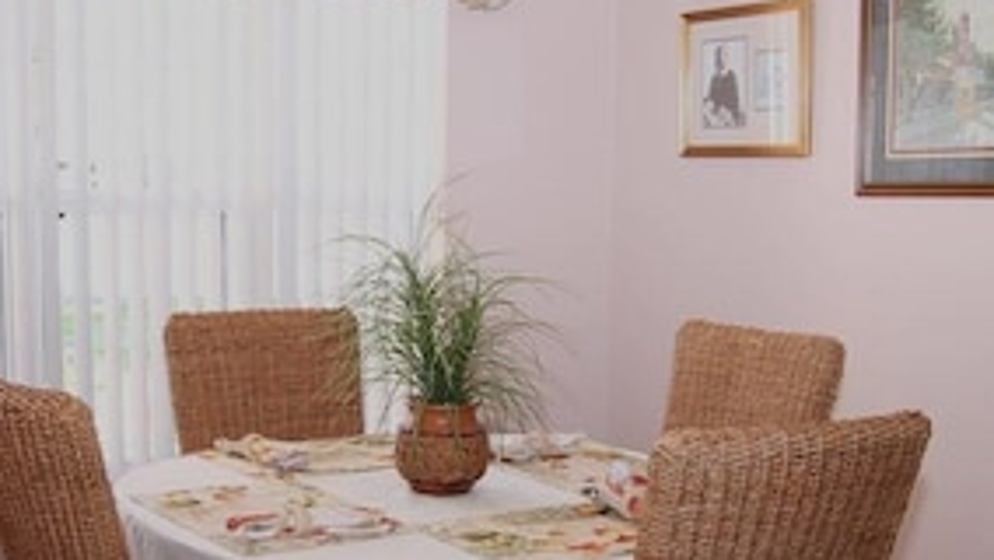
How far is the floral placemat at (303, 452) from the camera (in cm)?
287.7
